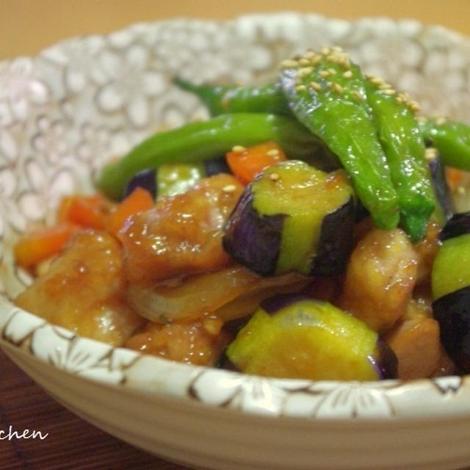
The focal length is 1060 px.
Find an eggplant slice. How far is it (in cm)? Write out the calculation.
Position in the image: (293, 222)
Edges: (222, 241), (353, 204)
Size in the image = √((353 - 222)² + (241 - 204)²) = 136 px
True size ≈ 3.8 cm
Depth = focal length × true size / size in the image = 1060 × 3.8 / 136 = 29.6 cm
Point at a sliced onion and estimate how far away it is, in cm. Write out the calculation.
Position in the image: (209, 295)
Edges: (131, 305), (306, 282)
Size in the image = √((306 - 131)² + (305 - 282)²) = 177 px
True size ≈ 5.1 cm
Depth = focal length × true size / size in the image = 1060 × 5.1 / 177 = 30.5 cm
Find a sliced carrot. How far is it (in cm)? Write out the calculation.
Position in the image: (42, 244)
Edges: (15, 258), (76, 225)
Size in the image = √((76 - 15)² + (258 - 225)²) = 69 px
True size ≈ 2.4 cm
Depth = focal length × true size / size in the image = 1060 × 2.4 / 69 = 36.9 cm
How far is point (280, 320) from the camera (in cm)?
28.4
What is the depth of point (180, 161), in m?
0.374
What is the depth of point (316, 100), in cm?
33.0
